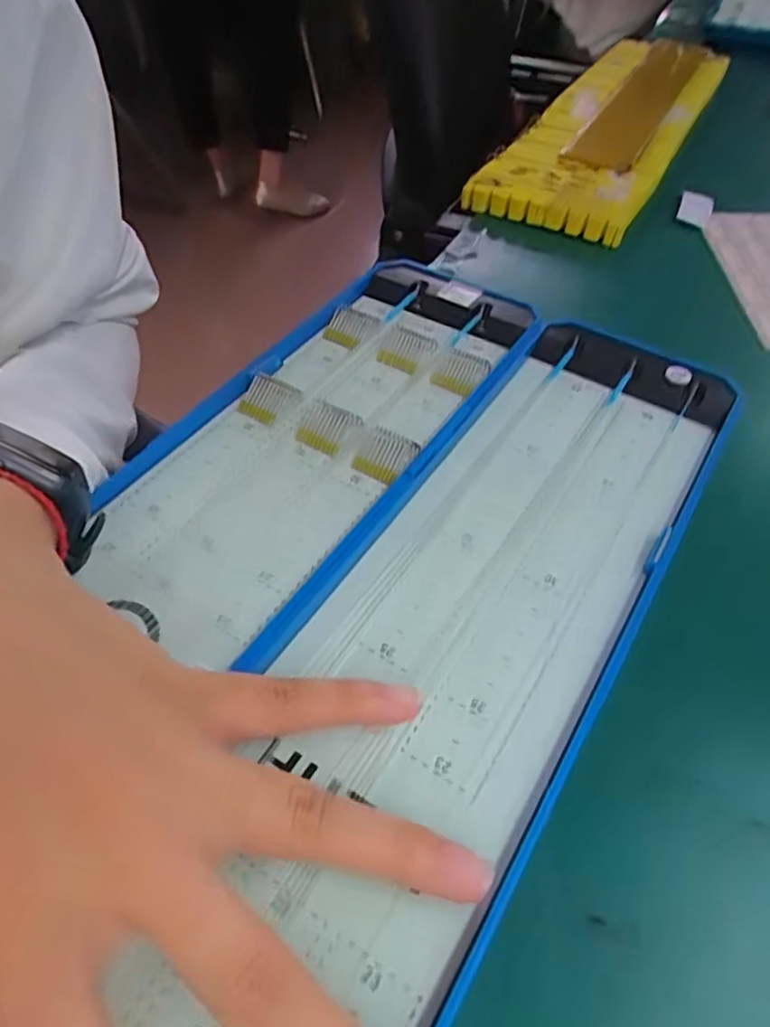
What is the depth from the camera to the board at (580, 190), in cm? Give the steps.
Edges: (462, 209), (726, 57)
True size parallel to the image plane ≈ 20.9 cm
Apparent size = √((726 - 462)² + (209 - 57)²) = 305 px
Focal length ≈ 650 px
Distance = focal length × true size / apparent size = 650 × 20.9 / 305 = 44.5 cm
